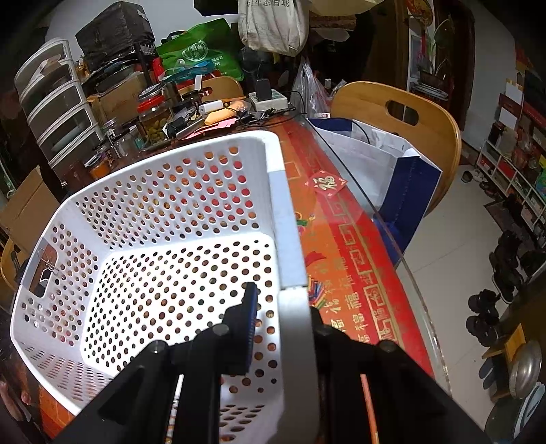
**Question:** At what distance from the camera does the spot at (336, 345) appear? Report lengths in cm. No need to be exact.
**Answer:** 7

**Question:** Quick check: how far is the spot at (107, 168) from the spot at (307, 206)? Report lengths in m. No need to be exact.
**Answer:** 0.62

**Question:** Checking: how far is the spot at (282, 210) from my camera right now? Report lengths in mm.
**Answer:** 96

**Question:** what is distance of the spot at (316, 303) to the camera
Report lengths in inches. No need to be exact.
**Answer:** 8

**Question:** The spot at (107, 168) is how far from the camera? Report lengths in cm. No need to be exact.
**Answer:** 48

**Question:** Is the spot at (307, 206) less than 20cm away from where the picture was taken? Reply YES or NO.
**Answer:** NO

